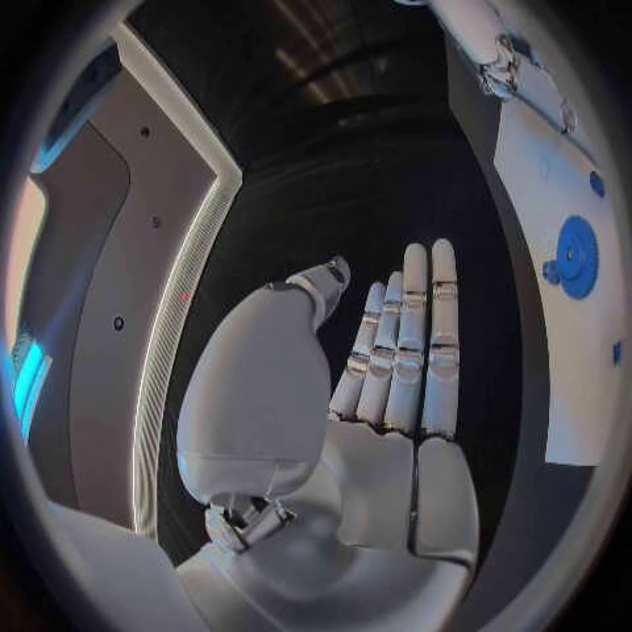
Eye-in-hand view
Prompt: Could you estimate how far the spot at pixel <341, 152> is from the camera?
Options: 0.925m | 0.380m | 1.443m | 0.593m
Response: 0.925m

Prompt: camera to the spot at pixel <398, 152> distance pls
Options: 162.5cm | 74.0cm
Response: 74.0cm

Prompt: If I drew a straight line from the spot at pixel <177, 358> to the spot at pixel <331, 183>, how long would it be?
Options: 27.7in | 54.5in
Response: 54.5in

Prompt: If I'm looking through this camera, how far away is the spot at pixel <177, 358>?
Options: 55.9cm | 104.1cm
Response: 104.1cm

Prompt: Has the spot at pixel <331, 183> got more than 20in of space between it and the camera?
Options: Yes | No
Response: Yes

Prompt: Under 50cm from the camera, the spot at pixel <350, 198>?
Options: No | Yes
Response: No

